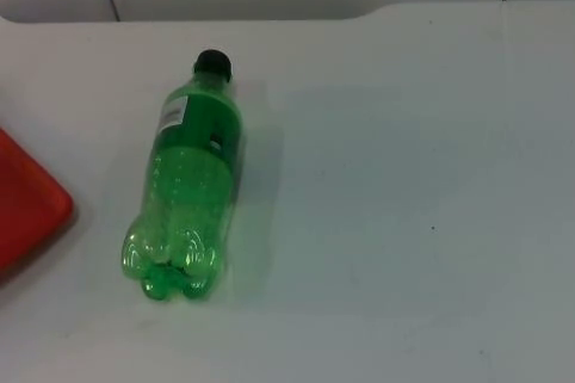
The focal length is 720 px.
Let's figure out how wide the bottle at pixel (173,248) is. Tell me briefly. It's about 6 centimeters across.
